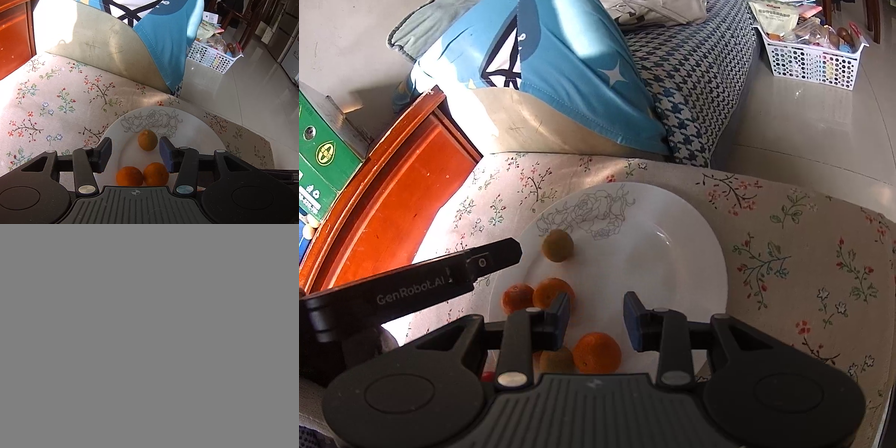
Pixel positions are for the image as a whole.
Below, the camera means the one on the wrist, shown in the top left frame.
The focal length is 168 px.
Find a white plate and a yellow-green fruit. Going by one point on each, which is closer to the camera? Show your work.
White plate: at (181, 116), depth ≈ 26.6 cm
Yellow-green fruit: at (148, 140), depth ≈ 21.9 cm
Depths: 21.9 < 26.6
Answer: yellow-green fruit
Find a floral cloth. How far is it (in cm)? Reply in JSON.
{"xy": [46, 113], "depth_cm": 23.2}
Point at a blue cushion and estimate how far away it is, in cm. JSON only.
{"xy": [136, 2], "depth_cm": 21.5}
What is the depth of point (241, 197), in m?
0.046
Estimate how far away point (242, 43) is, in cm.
170.5
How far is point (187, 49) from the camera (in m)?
0.260
